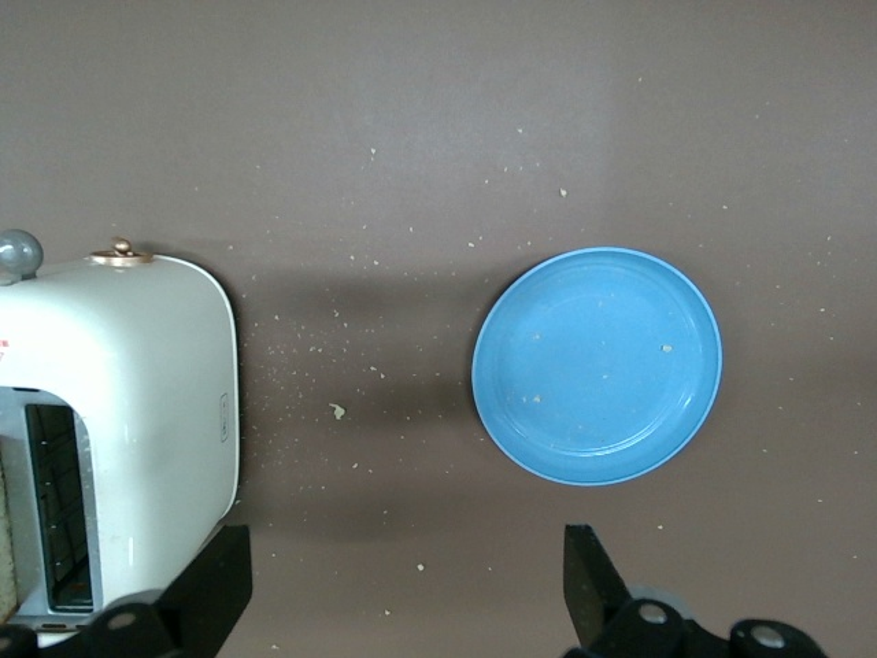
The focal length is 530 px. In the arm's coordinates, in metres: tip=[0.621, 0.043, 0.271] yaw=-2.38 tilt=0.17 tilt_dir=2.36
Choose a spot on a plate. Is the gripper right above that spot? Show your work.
Plate: at (598, 355)
Going straight down, the gripper lands at: (427, 323)
Gap right in the image ≈ 0.139 m
Gap up in the image ≈ -0.030 m
Image right, in the arm's axes = (cos(yaw), sin(yaw)) = (cos(-2.38), sin(-2.38)) = (-0.724, -0.690)
Image up, in the arm's axes = (-sin(yaw), cos(yaw)) = (0.690, -0.724)
Move = gap right · image right + gap up · image up = 0.139 · (-0.724, -0.690) + (-0.030) · (0.690, -0.724) = (-0.121, -0.074) m
Goal = tip + move = (0.621, 0.043) + (-0.121, -0.074) = (0.500, -0.031) m
Distance to move = √((-0.121)² + (-0.074)²) = 0.142 m
Lined up (within 0.02 m)? 0.142 ≥ 0.02, so no
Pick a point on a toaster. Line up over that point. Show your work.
Toaster: at (119, 431)
Going straight down, the gripper lands at: (427, 323)
Gap right in the image ≈ -0.162 m
Gap up in the image ≈ -0.016 m
Image right, in the arm's axes = (cos(yaw), sin(yaw)) = (cos(-2.38), sin(-2.38)) = (-0.724, -0.690)
Image up, in the arm's axes = (-sin(yaw), cos(yaw)) = (0.690, -0.724)
Move = gap right · image right + gap up · image up = -0.162 · (-0.724, -0.690) + (-0.016) · (0.690, -0.724) = (0.106, 0.123) m
Goal = tip + move = (0.621, 0.043) + (0.106, 0.123) = (0.727, 0.166) m
Distance to move = √(0.106² + 0.123²) = 0.162 m
Lined up to begin with (within 0.02 m)? 0.162 ≥ 0.02, so no
